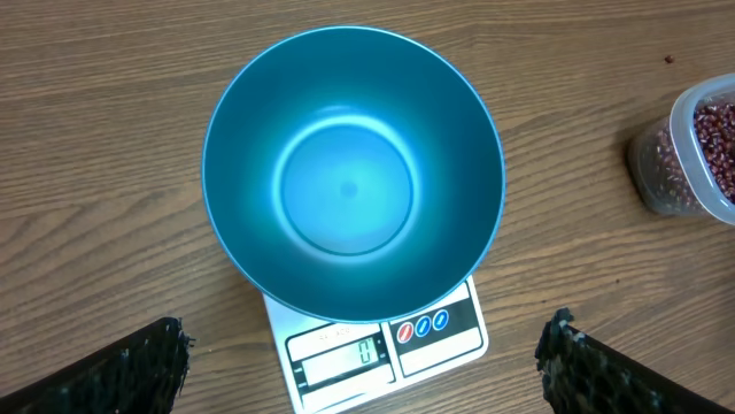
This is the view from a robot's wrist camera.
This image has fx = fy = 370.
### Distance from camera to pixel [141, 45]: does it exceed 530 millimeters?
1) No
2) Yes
1)

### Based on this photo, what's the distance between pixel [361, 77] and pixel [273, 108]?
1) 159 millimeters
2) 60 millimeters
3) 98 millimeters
2)

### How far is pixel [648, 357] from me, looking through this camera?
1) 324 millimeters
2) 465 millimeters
1)

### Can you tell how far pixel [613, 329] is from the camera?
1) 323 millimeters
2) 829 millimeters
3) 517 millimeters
1)

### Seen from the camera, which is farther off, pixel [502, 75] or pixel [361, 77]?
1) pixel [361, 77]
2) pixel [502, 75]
2)

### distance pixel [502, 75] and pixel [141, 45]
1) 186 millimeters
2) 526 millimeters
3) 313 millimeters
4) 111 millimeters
3)

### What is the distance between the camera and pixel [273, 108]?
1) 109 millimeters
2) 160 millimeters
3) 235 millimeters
3)

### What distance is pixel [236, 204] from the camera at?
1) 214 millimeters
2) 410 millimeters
1)

